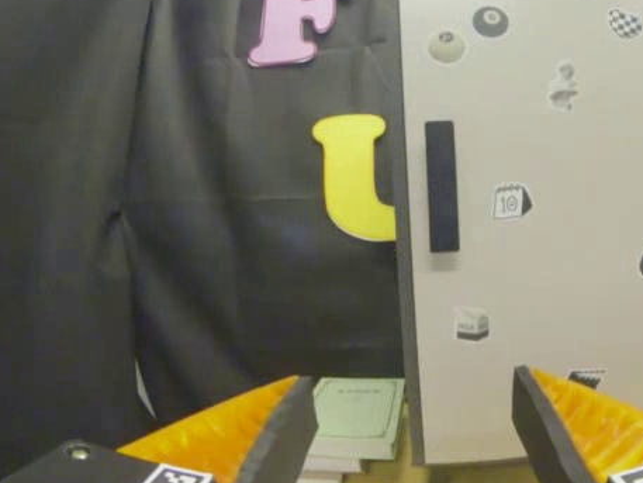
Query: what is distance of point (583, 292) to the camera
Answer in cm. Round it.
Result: 45
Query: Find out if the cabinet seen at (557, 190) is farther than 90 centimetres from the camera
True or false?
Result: false
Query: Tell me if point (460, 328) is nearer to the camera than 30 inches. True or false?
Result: true
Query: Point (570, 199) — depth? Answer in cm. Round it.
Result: 44
